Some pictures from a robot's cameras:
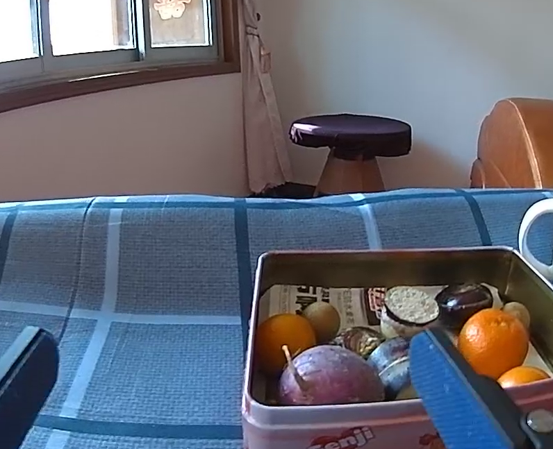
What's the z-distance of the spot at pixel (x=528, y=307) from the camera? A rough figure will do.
Approximately 27 cm.
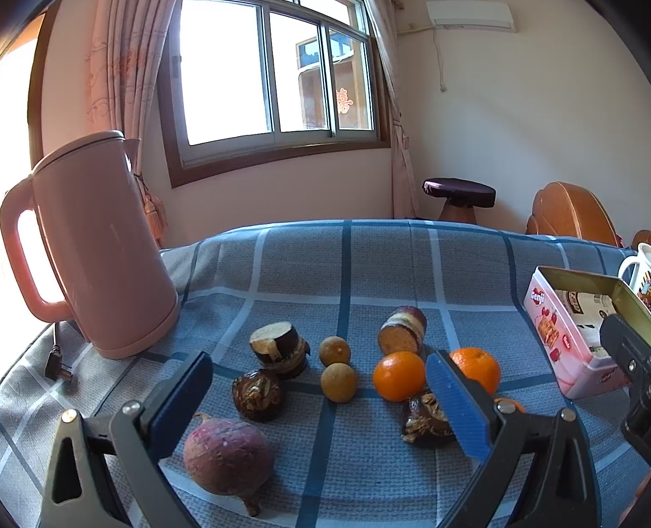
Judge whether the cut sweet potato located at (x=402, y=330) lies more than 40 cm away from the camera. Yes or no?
No.
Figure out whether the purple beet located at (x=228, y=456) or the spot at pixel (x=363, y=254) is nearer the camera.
The purple beet located at (x=228, y=456).
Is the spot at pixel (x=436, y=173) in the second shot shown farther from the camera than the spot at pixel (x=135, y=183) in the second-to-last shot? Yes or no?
Yes.
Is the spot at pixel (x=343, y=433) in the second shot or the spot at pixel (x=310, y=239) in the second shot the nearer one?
The spot at pixel (x=343, y=433) in the second shot.
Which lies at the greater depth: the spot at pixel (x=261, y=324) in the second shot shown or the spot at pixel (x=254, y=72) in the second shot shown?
The spot at pixel (x=254, y=72) in the second shot shown.
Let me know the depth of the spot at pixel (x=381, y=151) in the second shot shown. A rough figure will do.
Approximately 201 cm.
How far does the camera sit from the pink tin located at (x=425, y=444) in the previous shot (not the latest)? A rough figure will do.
Approximately 17 cm.
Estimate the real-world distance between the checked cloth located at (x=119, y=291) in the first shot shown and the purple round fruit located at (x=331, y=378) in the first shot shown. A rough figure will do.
Approximately 20 cm.
